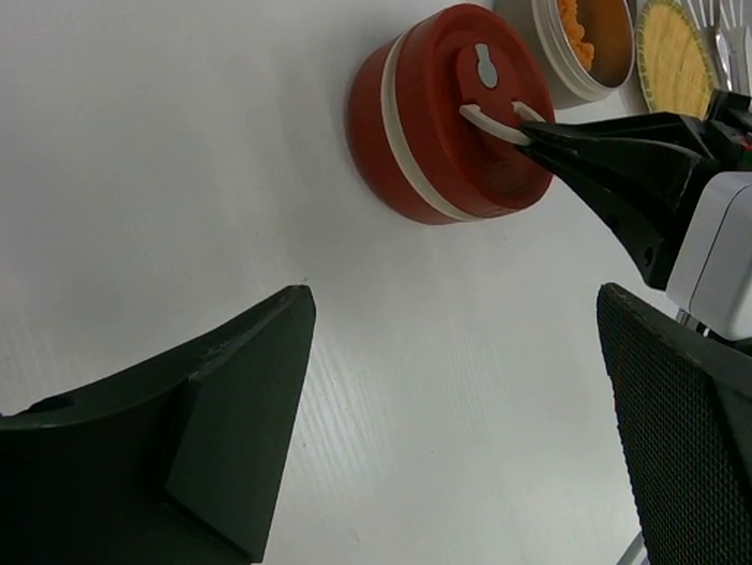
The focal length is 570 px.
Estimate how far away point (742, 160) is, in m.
0.191
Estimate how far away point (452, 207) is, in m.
0.299
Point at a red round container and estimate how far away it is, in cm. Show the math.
Pixel: (430, 166)
Endpoints: (417, 25), (482, 219)
Size in pixels = √((482 − 417)² + (219 − 25)²) = 205 px
True size ≈ 10.4 cm
Depth = focal length × true size / size in pixels = 570 × 10.4 / 205 = 28.9 cm
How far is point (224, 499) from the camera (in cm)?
9.5
